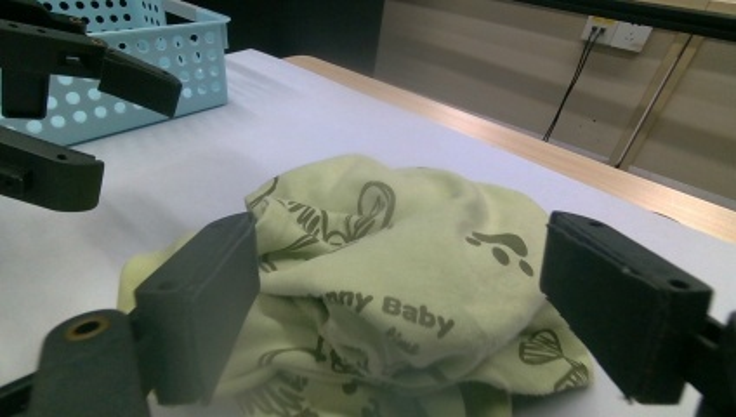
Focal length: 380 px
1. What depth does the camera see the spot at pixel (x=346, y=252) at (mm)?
140
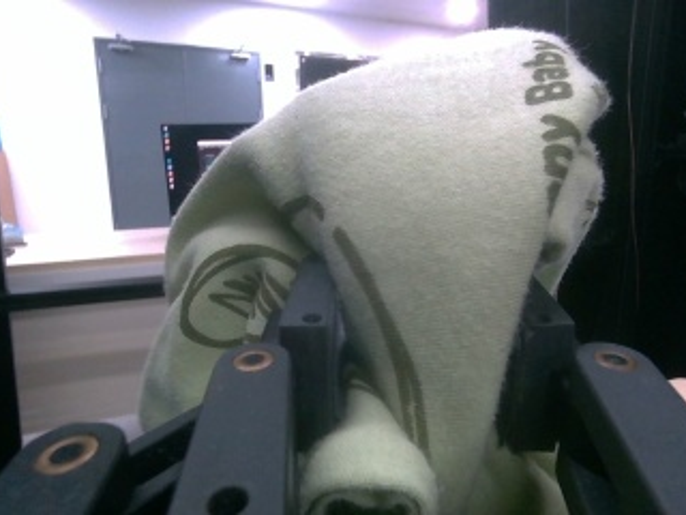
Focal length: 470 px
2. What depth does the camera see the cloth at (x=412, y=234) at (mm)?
73
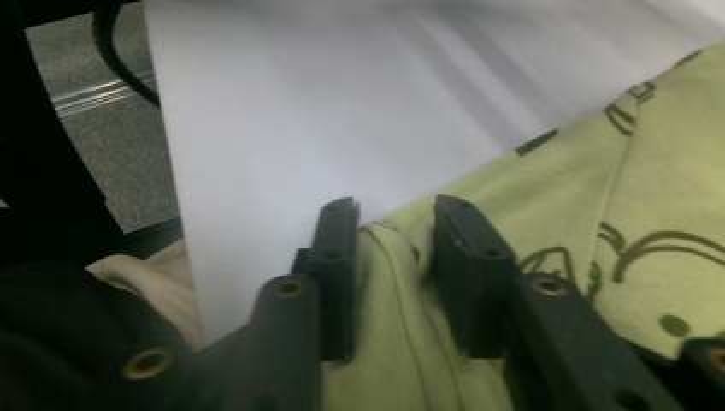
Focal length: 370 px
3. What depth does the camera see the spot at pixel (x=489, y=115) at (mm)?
146
